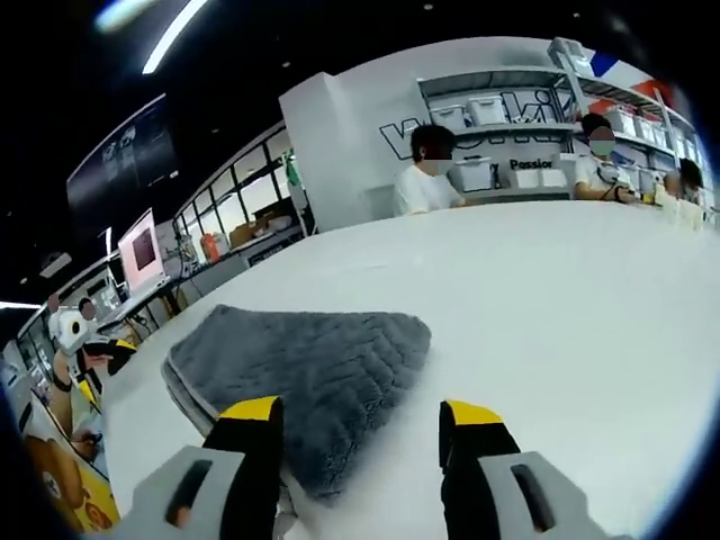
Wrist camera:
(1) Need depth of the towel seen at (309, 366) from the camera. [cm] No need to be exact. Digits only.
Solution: 18
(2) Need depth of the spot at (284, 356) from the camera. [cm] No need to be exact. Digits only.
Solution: 20
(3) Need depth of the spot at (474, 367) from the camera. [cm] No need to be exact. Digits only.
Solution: 17
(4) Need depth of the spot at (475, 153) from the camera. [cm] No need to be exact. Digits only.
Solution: 196
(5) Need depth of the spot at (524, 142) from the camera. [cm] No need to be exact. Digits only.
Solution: 166
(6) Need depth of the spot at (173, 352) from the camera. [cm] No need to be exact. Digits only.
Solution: 27
